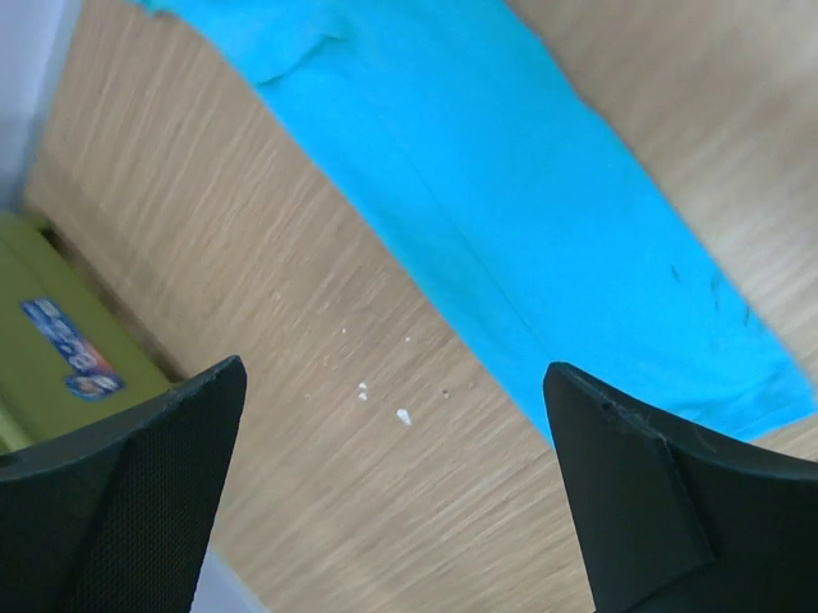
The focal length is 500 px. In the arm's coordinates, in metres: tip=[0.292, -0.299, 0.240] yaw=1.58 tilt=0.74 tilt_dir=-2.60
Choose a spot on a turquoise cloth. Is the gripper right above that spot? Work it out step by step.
Turquoise cloth: at (432, 107)
Where the gripper would land: (537, 260)
Gap right in the picture ≈ -0.078 m
Gap up in the picture ≈ 0.103 m
Picture right, in the arm's axes = (cos(yaw), sin(yaw)) = (cos(1.58), sin(1.58)) = (-0.009, 1.000)
Picture up, in the arm's axes = (-sin(yaw), cos(yaw)) = (-1.000, -0.009)
Move = gap right · picture right + gap up · picture up = -0.078 · (-0.009, 1.000) + 0.103 · (-1.000, -0.009) = (-0.102, -0.079) m
New position = tip + move = (0.292, -0.299) + (-0.102, -0.079) = (0.190, -0.378) m
Length of the move = √((-0.102)² + (-0.079)²) = 0.129 m
Lined up (within 0.02 m)? 0.129 ≥ 0.02, so no
